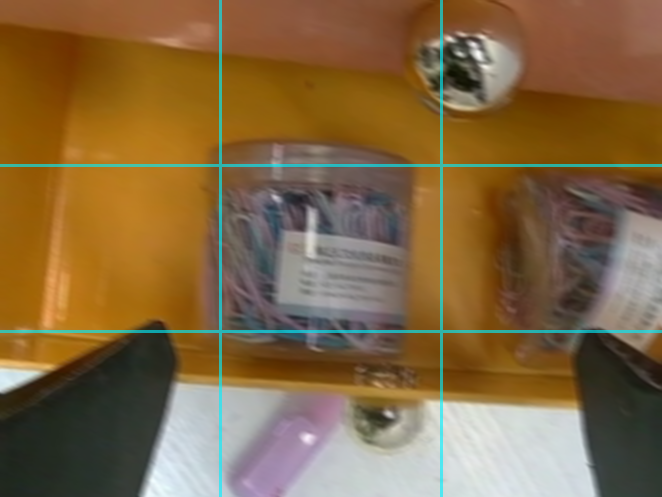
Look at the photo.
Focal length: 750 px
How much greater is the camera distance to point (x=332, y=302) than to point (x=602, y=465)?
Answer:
approx. 5.3cm
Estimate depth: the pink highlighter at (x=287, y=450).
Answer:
approx. 31.7cm
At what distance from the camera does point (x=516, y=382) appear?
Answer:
approx. 21.0cm
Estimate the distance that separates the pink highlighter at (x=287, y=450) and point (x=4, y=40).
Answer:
approx. 19.7cm
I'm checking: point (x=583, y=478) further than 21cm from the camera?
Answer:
yes
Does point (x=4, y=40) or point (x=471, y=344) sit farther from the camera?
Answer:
point (x=471, y=344)
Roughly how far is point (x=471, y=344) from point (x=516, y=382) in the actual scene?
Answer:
approx. 3.1cm
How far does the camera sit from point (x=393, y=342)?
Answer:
approx. 19.0cm
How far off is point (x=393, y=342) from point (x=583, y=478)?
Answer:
approx. 19.9cm
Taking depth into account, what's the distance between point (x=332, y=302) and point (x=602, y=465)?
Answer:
approx. 7.6cm
